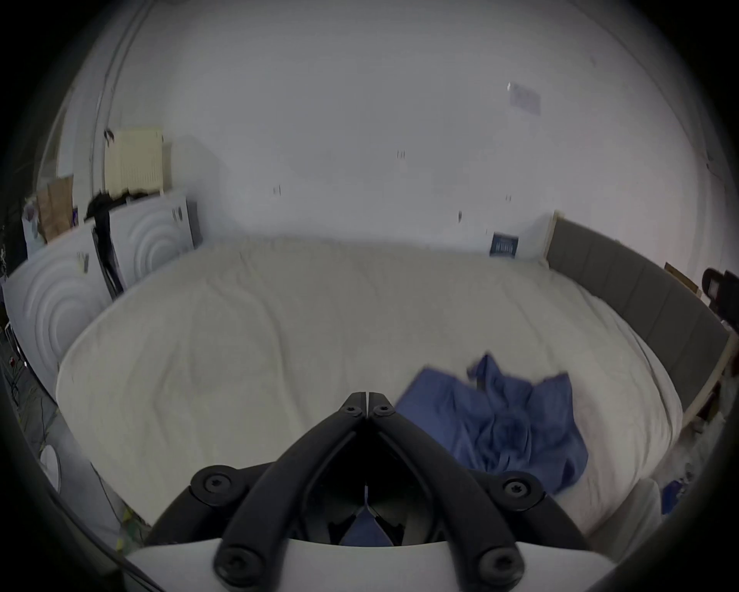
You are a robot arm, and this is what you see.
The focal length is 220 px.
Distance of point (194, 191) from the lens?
That's 40.1 inches.

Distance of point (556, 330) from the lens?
That's 18.6 inches.

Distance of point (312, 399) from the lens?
That's 12.1 inches.

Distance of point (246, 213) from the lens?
That's 43.2 inches.

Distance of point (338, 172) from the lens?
That's 38.4 inches.

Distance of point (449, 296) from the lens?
That's 24.0 inches.

